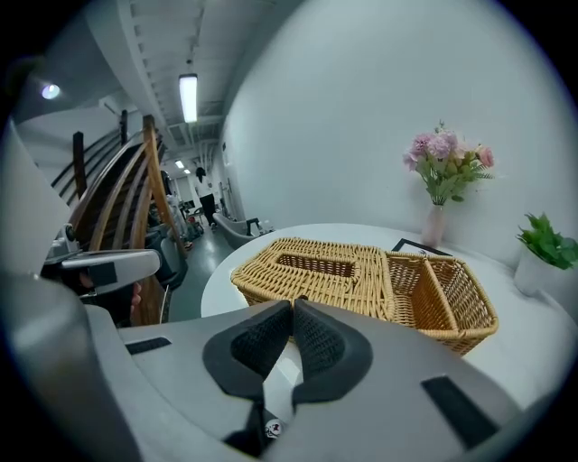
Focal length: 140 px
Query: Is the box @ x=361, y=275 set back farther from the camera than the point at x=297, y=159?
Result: no
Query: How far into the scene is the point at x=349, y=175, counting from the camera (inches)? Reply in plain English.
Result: The point at x=349, y=175 appears at a camera distance of 22 in.
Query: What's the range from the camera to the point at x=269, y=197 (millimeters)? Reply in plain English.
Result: The z-distance from the camera to the point at x=269, y=197 is 1341 mm.
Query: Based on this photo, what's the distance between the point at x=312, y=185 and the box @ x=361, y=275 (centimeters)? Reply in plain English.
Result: The point at x=312, y=185 and the box @ x=361, y=275 sit about 72 cm from each other.
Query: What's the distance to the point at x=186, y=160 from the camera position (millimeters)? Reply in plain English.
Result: The camera is separated from the point at x=186, y=160 by 3483 mm.
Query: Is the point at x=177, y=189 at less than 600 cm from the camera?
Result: yes
